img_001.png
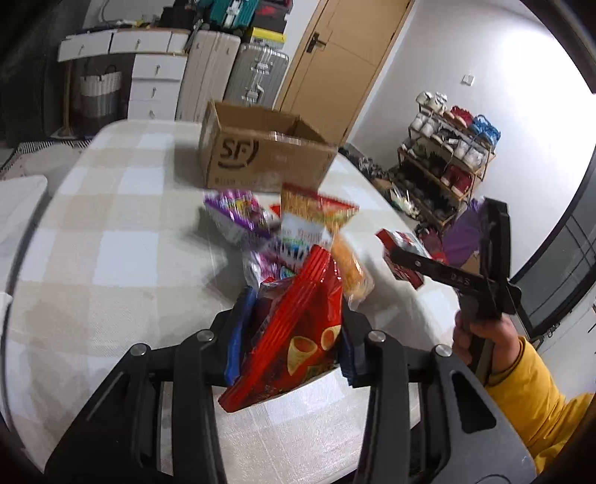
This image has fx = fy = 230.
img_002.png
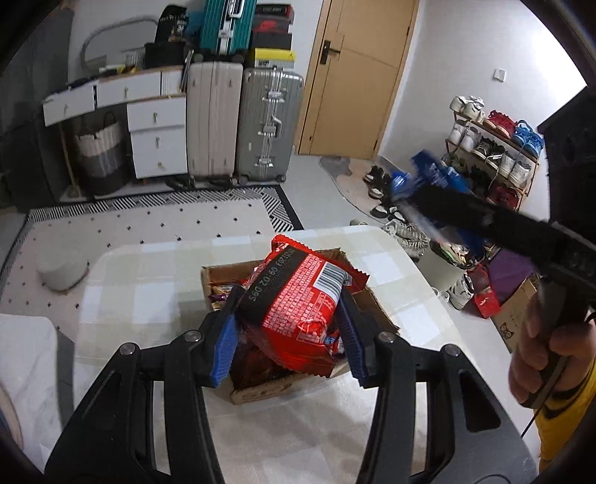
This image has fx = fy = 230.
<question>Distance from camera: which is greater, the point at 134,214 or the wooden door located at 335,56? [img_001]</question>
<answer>wooden door located at 335,56</answer>
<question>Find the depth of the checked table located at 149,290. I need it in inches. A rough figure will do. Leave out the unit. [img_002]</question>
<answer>14</answer>
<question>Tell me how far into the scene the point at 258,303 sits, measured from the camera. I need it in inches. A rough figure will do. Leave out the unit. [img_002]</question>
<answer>4</answer>
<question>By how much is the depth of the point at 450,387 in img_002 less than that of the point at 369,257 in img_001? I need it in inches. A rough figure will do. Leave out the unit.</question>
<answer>11</answer>
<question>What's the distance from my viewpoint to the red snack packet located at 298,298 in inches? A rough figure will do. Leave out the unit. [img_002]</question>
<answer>4</answer>
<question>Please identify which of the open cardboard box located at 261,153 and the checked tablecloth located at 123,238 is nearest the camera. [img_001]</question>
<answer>checked tablecloth</answer>
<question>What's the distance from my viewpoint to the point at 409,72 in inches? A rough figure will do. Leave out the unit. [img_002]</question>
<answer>64</answer>
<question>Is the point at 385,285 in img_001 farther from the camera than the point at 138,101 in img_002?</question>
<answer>No.</answer>
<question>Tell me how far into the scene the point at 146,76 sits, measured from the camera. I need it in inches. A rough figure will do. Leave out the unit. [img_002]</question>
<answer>32</answer>
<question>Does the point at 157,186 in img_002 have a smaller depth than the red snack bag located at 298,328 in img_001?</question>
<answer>No.</answer>
